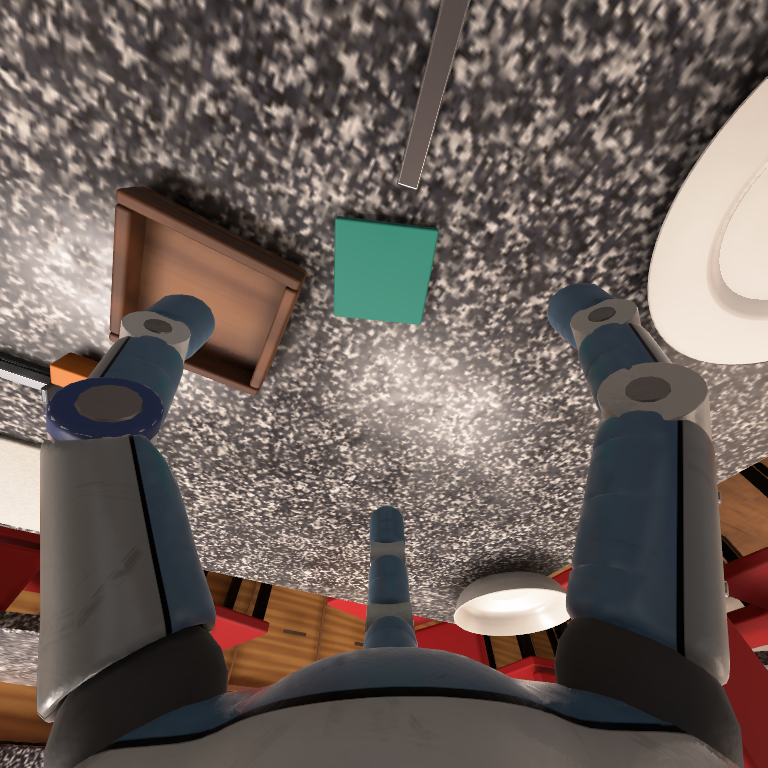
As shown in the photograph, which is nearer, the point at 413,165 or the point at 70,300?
the point at 413,165

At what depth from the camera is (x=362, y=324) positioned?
299 mm

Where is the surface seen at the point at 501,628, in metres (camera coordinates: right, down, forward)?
(0.241, 0.500, 0.649)

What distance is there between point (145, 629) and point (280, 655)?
2.419m

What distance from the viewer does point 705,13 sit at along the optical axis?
0.185 meters

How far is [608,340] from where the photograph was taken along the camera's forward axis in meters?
0.081

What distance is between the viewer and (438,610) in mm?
697

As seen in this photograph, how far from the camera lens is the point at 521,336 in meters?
0.307

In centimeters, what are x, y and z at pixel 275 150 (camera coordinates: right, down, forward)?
(-7.6, -16.3, 22.2)

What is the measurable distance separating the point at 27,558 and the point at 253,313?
1.370m

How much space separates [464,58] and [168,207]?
0.219 meters

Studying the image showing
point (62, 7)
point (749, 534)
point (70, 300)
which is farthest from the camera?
point (749, 534)

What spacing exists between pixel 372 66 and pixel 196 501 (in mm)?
525

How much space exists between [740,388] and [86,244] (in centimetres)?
64.5

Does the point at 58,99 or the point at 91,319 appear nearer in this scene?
the point at 58,99

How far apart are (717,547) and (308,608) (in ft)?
8.325

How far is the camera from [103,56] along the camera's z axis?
7.66 inches

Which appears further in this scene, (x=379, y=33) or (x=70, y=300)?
(x=70, y=300)

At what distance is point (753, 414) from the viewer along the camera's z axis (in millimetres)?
366

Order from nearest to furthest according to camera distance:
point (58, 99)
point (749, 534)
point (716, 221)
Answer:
point (58, 99) → point (716, 221) → point (749, 534)

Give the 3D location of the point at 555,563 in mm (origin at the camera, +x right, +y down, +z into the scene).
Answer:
(310, 324, 573)

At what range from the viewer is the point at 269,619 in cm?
192.3

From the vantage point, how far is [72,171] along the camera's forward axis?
0.229 m
